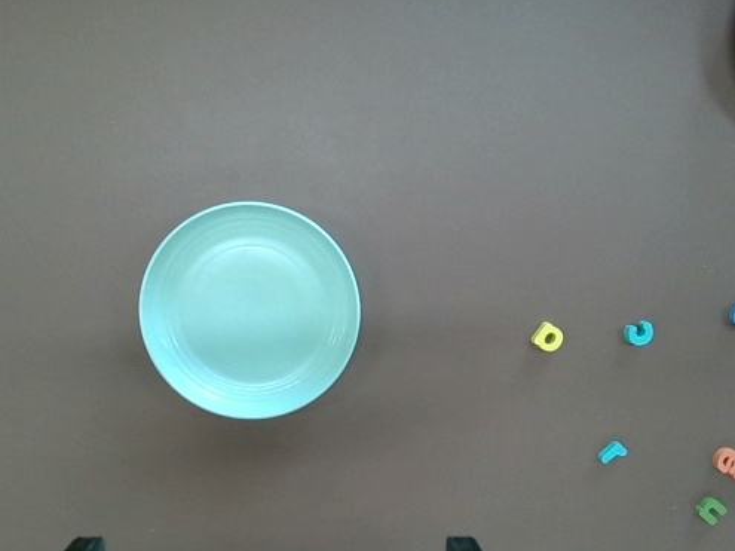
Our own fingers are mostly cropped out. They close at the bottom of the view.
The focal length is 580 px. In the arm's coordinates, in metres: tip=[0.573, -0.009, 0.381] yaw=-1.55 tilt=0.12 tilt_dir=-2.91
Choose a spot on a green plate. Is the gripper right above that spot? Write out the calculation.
Green plate: at (251, 308)
Spot straight below the gripper: (291, 314)
Gap right in the picture ~ -0.036 m
Gap up in the picture ~ 0.007 m
Picture right, in the arm's axes = (cos(yaw), sin(yaw)) = (cos(-1.55), sin(-1.55)) = (0.021, -1.000)
Picture up, in the arm's axes = (-sin(yaw), cos(yaw)) = (1.000, 0.021)
Move = gap right * picture right + gap up * picture up = -0.036 * (0.021, -1.000) + 0.007 * (1.000, 0.021) = (0.006, 0.036) m
Goal = tip + move = (0.573, -0.009) + (0.006, 0.036) = (0.579, 0.027) m
Distance to move = sqrt(0.006**2 + 0.036**2) = 0.036 m
Lined up (within 0.02 m)? 0.036 >= 0.02, so no
